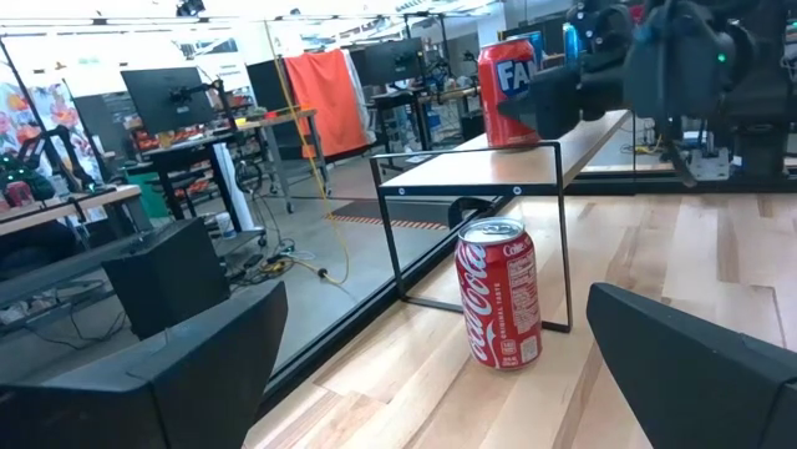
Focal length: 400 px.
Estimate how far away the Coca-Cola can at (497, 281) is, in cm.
33.7
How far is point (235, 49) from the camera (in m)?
4.590
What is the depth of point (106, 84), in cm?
395.3
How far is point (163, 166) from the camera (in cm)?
310.1
